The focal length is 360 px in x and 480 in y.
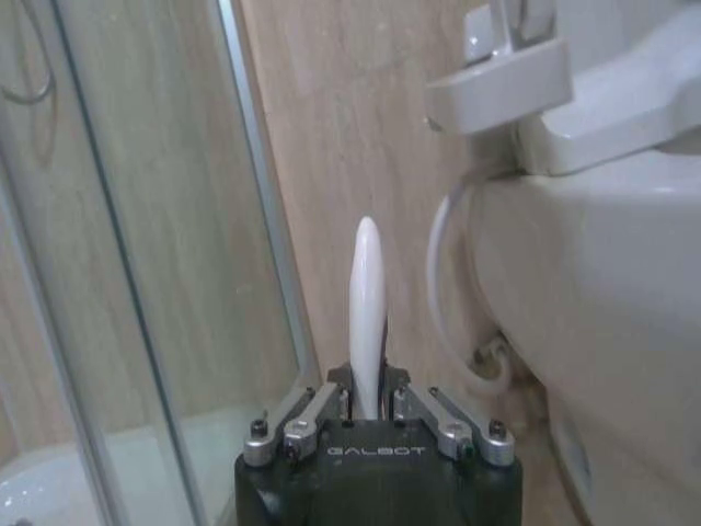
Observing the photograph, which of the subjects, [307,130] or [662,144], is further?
[307,130]

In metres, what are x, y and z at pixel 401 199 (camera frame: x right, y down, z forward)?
(0.092, -0.100, 0.694)

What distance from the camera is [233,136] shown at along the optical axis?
27.26 inches

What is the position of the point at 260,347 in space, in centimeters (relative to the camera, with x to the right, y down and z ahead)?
(-18.6, 11.8, 70.7)

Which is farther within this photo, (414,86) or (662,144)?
(414,86)

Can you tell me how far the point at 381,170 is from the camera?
707 mm

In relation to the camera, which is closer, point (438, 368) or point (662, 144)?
point (662, 144)

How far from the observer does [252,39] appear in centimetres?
70.3

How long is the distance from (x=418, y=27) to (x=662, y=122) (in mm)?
456

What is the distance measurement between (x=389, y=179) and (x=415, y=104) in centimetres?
11.4

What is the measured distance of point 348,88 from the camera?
0.701m

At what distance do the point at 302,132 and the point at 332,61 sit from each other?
119 millimetres

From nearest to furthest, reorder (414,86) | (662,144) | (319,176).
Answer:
(662,144) < (414,86) < (319,176)

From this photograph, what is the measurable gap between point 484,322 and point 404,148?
30.0 cm

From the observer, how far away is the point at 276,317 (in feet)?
2.383

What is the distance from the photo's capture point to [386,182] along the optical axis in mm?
704

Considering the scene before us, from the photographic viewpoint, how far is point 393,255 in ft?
2.322

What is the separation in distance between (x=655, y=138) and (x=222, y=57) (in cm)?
67.7

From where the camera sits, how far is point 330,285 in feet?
2.514

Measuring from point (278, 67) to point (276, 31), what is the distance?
0.050 metres

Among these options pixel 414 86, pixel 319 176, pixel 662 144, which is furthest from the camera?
pixel 319 176

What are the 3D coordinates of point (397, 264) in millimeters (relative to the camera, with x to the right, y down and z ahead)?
(86, -6, 713)

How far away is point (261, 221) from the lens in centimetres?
71.6
